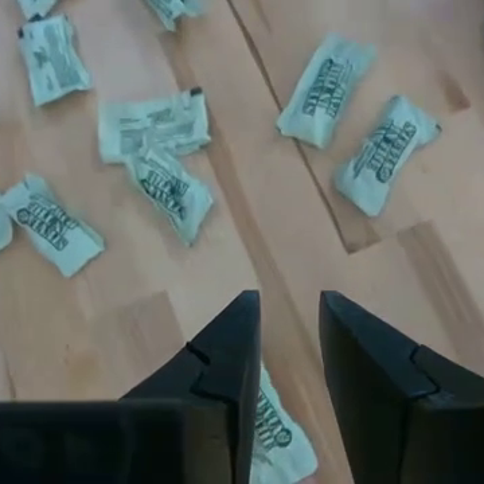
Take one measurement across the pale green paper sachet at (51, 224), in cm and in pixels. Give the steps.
True span ≈ 2.3 cm
Edges: (32, 243), (65, 211)
Span in pixels = √((65 - 32)² + (243 - 211)²) = 46 px
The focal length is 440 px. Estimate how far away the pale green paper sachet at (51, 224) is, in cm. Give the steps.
Distance = focal length × true span / span in pixels = 440 × 2.3 / 46 = 22.0 cm
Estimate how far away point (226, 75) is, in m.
0.233
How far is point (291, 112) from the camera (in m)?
0.218
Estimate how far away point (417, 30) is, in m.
0.227
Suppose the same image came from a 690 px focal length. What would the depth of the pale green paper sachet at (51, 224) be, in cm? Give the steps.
Distance = focal length × true span / span in pixels = 690 × 2.3 / 46 = 34.5 cm
